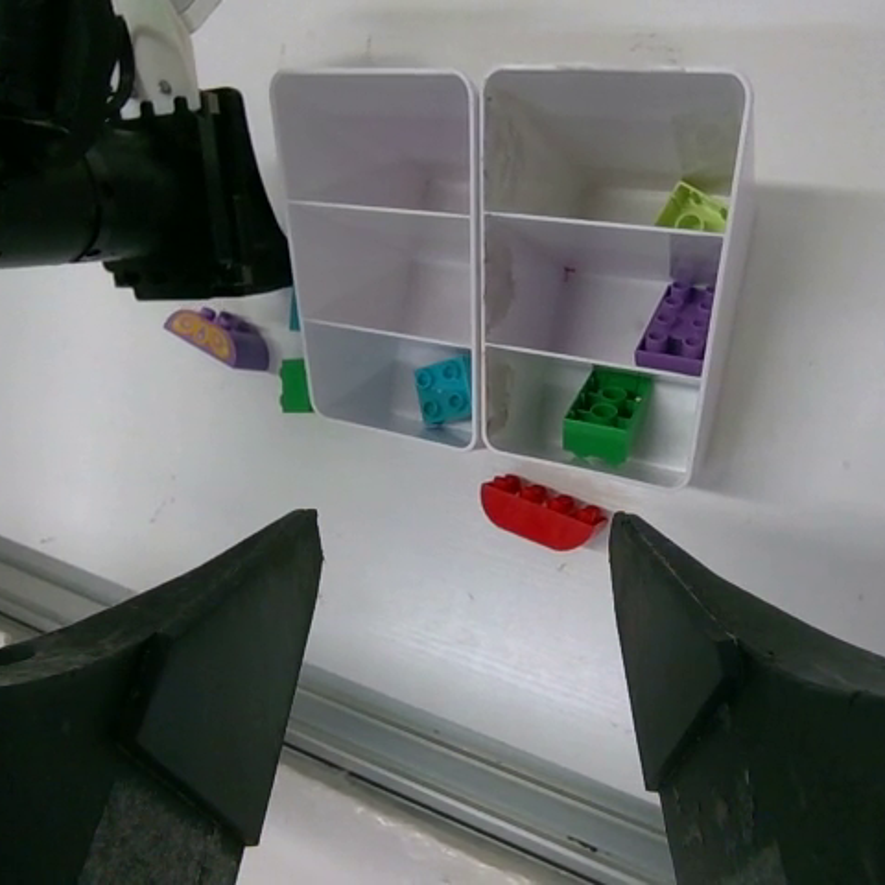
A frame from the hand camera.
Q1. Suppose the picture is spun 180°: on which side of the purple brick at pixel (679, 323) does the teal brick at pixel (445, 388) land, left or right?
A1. Right.

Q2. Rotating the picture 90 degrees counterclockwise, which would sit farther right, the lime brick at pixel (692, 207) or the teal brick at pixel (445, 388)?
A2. The teal brick.

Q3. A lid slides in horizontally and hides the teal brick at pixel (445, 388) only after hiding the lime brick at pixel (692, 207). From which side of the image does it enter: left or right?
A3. Right.

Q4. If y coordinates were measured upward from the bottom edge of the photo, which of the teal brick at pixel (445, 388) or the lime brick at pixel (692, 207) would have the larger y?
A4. The lime brick.

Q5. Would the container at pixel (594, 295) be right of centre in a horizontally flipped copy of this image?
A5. No.

